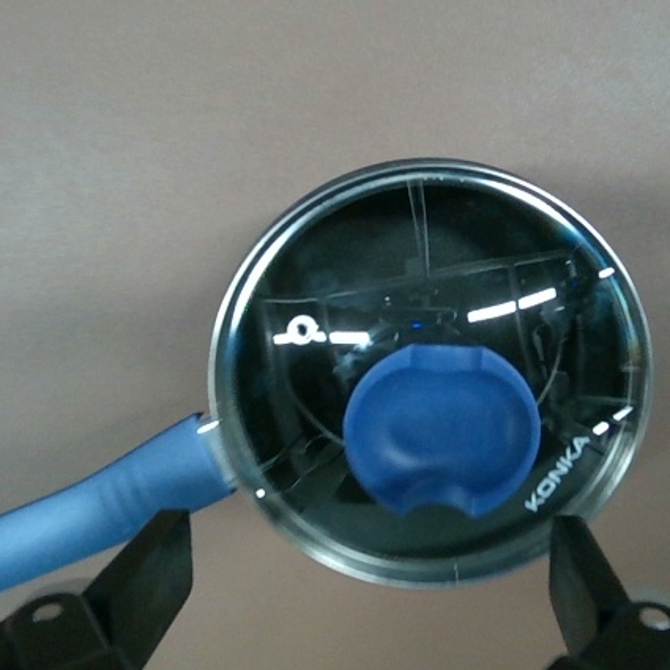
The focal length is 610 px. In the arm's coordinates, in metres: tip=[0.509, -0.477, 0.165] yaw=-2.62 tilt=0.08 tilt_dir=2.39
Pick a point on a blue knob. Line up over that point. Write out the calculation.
Blue knob: at (440, 434)
Spot straight below the gripper: (375, 499)
Offset right in the picture ~ 0.021 m
Offset up in the picture ~ 0.020 m
Picture right, in the arm's axes = (cos(yaw), sin(yaw)) = (cos(-2.62), sin(-2.62)) = (-0.867, -0.498)
Picture up, in the arm's axes = (-sin(yaw), cos(yaw)) = (0.498, -0.867)
Move = offset right * picture right + offset up * picture up = 0.021 * (-0.867, -0.498) + 0.020 * (0.498, -0.867) = (-0.008, -0.028) m
Goal = tip + move = (0.509, -0.477) + (-0.008, -0.028) = (0.501, -0.505) m
Distance to move = sqrt((-0.008)**2 + (-0.028)**2) = 0.029 m
Already lined up (within 0.02 m)? 0.029 >= 0.02, so no
